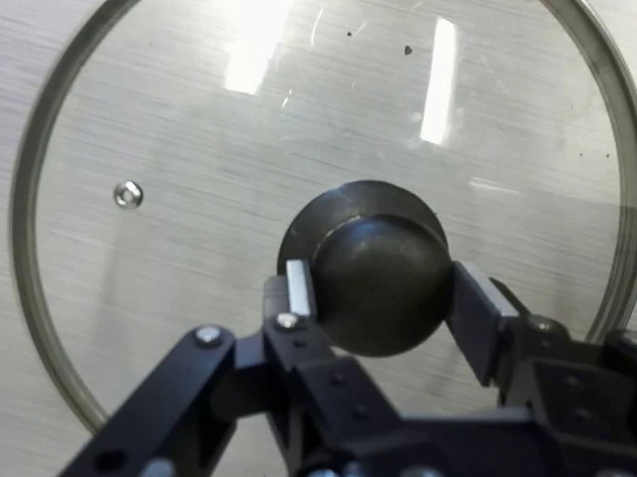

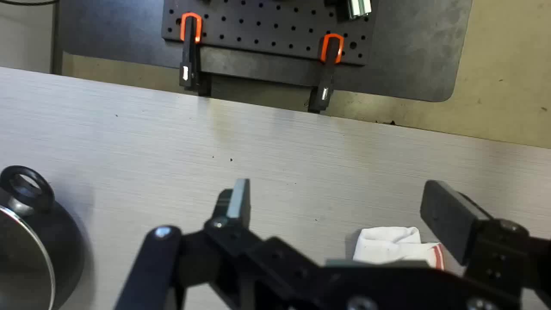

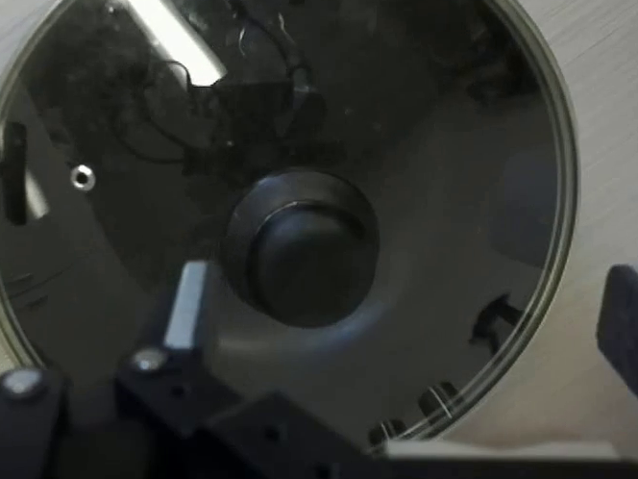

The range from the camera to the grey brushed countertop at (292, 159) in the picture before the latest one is 53.5 cm.
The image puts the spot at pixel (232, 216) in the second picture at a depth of 12.2 cm.
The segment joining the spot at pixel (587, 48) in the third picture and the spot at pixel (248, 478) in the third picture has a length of 36.8 cm.
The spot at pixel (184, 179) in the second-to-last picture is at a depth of 54.0 cm.
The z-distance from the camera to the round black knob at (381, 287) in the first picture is 15.7 cm.
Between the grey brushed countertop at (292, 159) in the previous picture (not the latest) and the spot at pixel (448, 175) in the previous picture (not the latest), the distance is 26.5 cm.
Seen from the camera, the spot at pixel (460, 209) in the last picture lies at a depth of 31.8 cm.
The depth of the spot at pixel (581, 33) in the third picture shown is 39.0 cm.
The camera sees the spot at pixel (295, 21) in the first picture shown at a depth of 26.3 cm.
